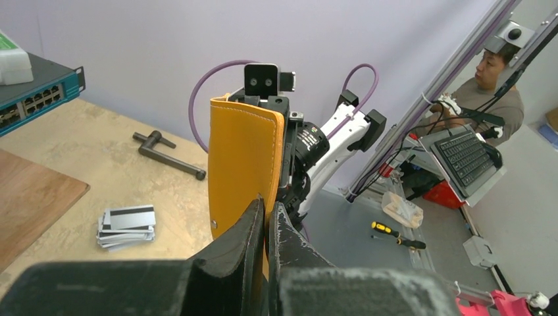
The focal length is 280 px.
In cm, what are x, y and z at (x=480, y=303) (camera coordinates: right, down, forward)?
(60.6, 44.2, 86.1)

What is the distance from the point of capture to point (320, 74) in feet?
2.476

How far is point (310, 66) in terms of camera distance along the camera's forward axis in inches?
29.28

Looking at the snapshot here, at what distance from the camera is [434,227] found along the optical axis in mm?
2463

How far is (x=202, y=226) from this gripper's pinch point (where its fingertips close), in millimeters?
601

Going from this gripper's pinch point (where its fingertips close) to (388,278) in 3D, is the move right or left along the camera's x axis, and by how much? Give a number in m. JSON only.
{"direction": "right", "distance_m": 0.020}

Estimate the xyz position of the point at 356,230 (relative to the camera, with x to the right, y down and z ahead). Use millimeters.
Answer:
(232, 220, 891)

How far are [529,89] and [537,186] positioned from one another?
788 millimetres

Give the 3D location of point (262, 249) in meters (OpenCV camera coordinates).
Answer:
(-0.008, 0.035, 0.112)

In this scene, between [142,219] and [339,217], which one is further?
[339,217]

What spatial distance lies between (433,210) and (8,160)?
2911 mm

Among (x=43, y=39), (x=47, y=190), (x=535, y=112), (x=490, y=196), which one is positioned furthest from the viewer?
(x=490, y=196)

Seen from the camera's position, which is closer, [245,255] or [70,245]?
[245,255]

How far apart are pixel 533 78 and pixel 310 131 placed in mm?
2754

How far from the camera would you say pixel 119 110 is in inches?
35.32

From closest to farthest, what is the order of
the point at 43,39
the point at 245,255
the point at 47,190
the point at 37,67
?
the point at 245,255 < the point at 37,67 < the point at 47,190 < the point at 43,39

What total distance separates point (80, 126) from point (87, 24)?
10.67 inches

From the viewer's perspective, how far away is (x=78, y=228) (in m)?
0.580

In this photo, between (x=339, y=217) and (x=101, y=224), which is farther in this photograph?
(x=339, y=217)

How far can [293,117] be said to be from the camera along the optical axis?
1.045 ft

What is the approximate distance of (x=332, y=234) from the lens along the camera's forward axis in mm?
842

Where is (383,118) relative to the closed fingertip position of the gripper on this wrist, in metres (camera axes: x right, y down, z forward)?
(0.182, -0.098, 0.344)

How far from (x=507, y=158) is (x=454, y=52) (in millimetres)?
2493

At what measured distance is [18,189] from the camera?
580mm

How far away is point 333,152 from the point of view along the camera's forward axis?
1.547 ft

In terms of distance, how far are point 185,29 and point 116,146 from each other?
0.365m

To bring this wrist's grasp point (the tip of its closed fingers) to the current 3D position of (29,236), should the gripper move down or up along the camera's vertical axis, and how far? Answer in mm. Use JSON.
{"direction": "down", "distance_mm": 119}
